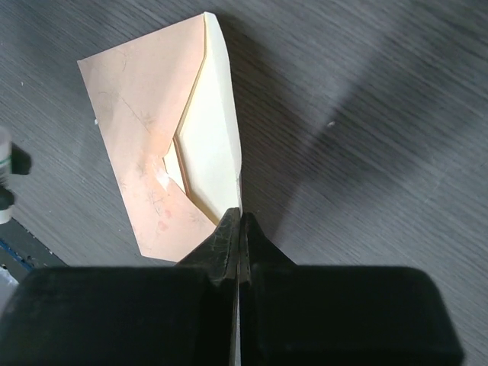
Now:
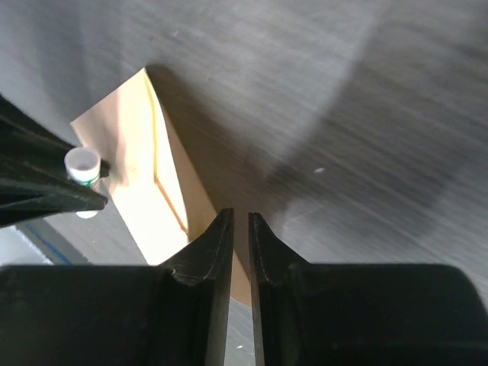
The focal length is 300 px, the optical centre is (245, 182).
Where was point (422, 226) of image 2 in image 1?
[409, 172]
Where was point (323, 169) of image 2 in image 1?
[334, 122]
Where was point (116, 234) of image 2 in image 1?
[84, 200]
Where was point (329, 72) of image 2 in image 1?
[354, 37]
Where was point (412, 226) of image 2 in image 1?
[401, 171]
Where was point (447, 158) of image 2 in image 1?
[436, 113]
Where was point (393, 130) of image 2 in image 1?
[398, 89]
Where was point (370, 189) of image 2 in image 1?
[371, 140]
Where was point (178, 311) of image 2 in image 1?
on the gripper
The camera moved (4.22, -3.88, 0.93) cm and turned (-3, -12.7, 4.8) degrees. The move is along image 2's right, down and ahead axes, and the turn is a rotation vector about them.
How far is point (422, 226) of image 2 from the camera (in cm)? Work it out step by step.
Same point in image 1: (409, 172)
Lens distortion: small
With the camera's turn undone = (409, 172) rotated by (3, 12.7, -4.8) degrees = (508, 134)
Parallax in y = 134 - 226 = -92 px
Pixels from centre = 134 - 182 = -48 px
Depth = (focal length · move down - pixels from centre · move ahead) / parallax = (300 · (-3.88) - (-48) · 0.93) / (-92) = (-1164 - (-44.64)) / (-92) = -1119.36 / (-92) = 12.2 cm
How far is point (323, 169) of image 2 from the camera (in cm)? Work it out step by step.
Same point in image 1: (334, 122)
Lens distortion: small
With the camera's turn undone = (334, 122) rotated by (3, 12.7, -4.8) degrees = (408, 88)
Parallax in x = 408 - 323 = 85 px
Pixels from centre = 408 - 245 = 163 px
Depth = (focal length · move right - pixels from centre · move ahead) / parallax = (300 · 4.22 - 163 · 0.93) / 85 = (1266 - 151.59) / 85 = 1114.41 / 85 = 13.1 cm
